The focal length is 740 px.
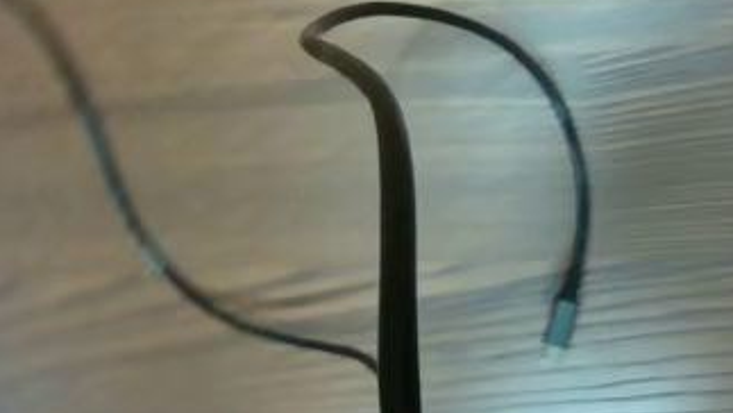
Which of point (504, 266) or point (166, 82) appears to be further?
point (166, 82)

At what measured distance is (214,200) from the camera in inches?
14.94

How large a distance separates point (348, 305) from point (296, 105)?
0.101 metres

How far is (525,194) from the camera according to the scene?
0.332 metres

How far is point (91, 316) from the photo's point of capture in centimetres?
41.5

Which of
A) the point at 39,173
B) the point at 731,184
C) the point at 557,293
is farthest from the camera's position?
the point at 39,173

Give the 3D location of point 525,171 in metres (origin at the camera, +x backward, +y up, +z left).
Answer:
(-0.330, 0.016, -0.072)

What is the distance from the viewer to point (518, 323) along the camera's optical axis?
0.344m

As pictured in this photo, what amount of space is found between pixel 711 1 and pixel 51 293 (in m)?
0.366

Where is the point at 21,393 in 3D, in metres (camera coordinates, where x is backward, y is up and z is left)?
(-0.441, -0.110, 0.200)

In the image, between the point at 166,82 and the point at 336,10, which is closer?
the point at 336,10

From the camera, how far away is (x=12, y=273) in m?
0.426

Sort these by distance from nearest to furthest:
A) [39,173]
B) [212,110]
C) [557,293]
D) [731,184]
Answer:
[731,184] → [557,293] → [212,110] → [39,173]

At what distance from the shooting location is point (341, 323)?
1.217 feet

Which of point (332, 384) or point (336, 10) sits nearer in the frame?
point (336, 10)

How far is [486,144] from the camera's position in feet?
1.093

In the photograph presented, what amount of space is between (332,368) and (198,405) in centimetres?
8.3

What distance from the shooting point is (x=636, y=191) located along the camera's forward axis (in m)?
0.317

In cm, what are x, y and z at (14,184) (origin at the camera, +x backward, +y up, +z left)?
(-41.3, 1.1, 18.9)

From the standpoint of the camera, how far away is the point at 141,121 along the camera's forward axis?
1.257ft

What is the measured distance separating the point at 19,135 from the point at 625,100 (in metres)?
0.310

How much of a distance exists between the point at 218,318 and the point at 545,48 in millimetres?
214

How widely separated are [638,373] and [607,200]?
83 millimetres
